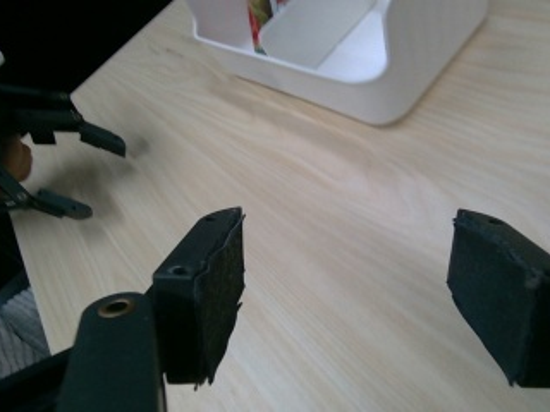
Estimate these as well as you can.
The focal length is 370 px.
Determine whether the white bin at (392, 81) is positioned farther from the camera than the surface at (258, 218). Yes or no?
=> No.
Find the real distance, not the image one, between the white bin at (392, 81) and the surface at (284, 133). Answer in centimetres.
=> Best guess: 10.6 centimetres.
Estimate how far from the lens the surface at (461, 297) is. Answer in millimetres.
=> Roughly 91 millimetres from the viewpoint.
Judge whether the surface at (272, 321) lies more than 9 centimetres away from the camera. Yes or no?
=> Yes.
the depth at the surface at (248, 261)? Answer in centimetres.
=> 25.1 centimetres or so.
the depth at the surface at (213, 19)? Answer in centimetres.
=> 35.7 centimetres from the camera.
